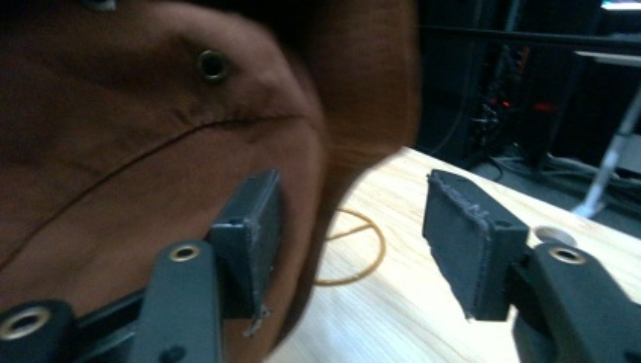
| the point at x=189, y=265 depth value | 65 mm |
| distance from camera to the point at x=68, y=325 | 54 mm |
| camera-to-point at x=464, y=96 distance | 1642 mm |
